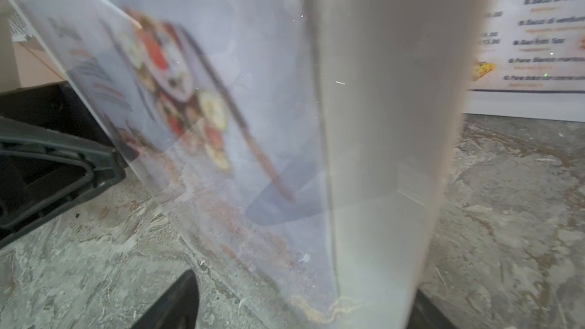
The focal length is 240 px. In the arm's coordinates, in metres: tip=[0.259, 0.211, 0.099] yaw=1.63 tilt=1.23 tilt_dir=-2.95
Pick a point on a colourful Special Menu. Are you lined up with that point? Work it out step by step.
Colourful Special Menu: pixel (570, 34)
Spot straight below the gripper: (343, 323)
Offset right in the picture: about 0.179 m
Offset up in the picture: about 0.131 m
Picture right, in the arm's axes = (cos(yaw), sin(yaw)) = (cos(1.63), sin(1.63)) = (-0.059, 0.998)
Picture up, in the arm's axes = (-sin(yaw), cos(yaw)) = (-0.998, -0.059)
Move = offset right * picture right + offset up * picture up = 0.179 * (-0.059, 0.998) + 0.131 * (-0.998, -0.059) = (-0.141, 0.171) m
New position = tip + move = (0.259, 0.211) + (-0.141, 0.171) = (0.118, 0.382) m
Distance to move = sqrt((-0.141)^2 + 0.171^2) = 0.222 m
Lined up (within 0.02 m)? 0.222 >= 0.02, so no
